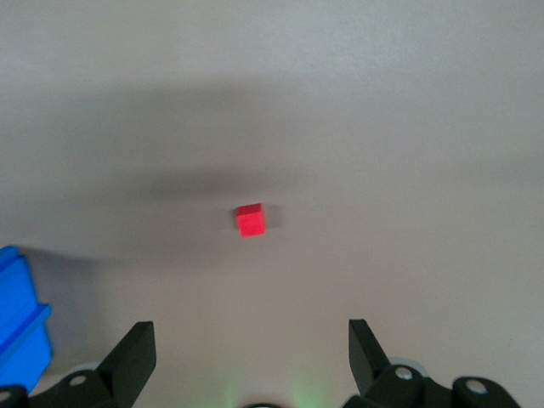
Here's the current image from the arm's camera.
- How far left or right should I steer the arm to line up with the red cube? Tell me briefly.
- Looks like 0.8 in left.
- Determine the axial distance between the fingertips and the red cube. Tell me briefly.
- 12.3 in more.
- How much should the hand move up or down, in its own frame, to line up with the red cube? Tell me briefly.
- Looks like 0.3 in up.
